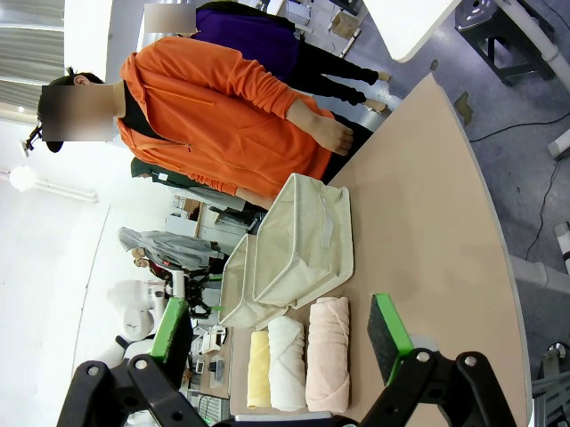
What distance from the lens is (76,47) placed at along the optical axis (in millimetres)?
2559

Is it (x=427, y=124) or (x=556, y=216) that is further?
(x=556, y=216)

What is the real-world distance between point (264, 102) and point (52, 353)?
5.016m

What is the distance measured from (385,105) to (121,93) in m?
1.834

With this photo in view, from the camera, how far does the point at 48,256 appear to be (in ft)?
14.404

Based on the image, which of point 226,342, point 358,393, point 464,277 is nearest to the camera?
point 464,277

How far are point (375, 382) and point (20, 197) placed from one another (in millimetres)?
6628

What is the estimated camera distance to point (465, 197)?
40.1 cm

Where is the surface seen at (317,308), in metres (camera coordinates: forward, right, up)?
(0.597, 0.058, -0.167)

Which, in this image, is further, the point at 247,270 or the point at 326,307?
the point at 247,270

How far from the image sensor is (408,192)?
1.701 ft

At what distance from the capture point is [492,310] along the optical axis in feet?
1.043

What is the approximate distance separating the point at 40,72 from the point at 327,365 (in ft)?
14.109

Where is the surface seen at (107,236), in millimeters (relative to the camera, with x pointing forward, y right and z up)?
(5190, -3231, -279)

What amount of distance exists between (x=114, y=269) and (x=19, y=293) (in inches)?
70.73

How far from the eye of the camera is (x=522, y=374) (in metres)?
0.252

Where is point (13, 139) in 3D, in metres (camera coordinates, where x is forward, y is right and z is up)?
(3.543, -4.189, 1.252)

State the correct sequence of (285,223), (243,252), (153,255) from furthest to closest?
(153,255), (243,252), (285,223)

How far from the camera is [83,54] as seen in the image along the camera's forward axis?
2657 millimetres

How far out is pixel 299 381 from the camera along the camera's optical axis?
2.129 feet

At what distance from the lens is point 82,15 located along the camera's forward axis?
2.286 meters

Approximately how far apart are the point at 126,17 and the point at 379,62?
2.485 m

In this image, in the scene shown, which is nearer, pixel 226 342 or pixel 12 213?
pixel 226 342
